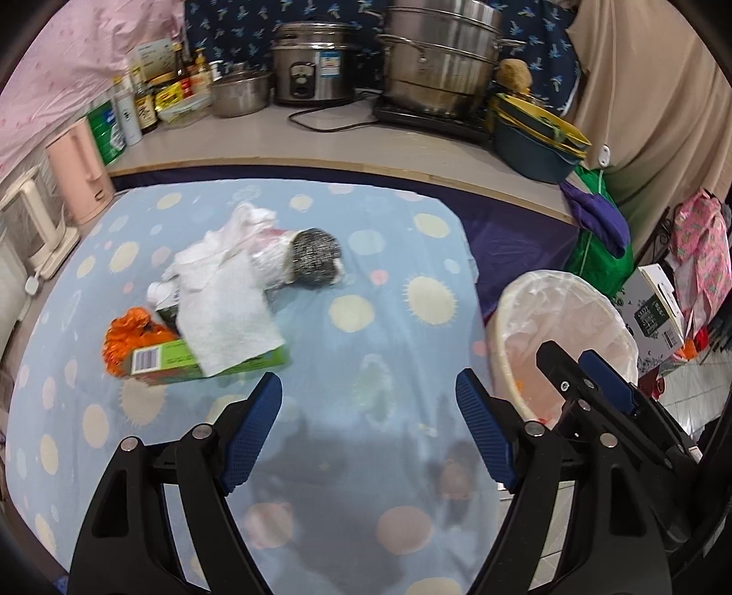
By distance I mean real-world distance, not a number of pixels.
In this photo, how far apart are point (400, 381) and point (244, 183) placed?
1.319 ft

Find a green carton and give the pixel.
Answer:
(256, 362)

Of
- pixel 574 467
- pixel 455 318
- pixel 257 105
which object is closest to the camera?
pixel 574 467

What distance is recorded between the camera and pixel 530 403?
434 millimetres

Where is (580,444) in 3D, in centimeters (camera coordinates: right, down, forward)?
(7.6, 5.2, 6.8)

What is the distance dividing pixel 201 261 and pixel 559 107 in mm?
1014

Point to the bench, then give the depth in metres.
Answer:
(389, 329), 0.285 metres

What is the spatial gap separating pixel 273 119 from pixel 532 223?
26.54 inches

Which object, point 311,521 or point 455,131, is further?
point 455,131

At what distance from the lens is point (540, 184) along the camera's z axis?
1.624 feet

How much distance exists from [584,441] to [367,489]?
0.179m

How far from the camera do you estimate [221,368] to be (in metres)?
0.202

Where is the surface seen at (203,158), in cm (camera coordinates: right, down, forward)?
(-32.1, -27.2, 43.7)

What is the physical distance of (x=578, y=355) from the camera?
1.166 feet

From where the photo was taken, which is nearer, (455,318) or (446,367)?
(446,367)

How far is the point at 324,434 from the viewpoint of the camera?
0.216 m

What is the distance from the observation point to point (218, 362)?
0.201 meters

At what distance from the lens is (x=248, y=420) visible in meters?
0.082

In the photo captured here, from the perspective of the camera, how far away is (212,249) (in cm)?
23.0
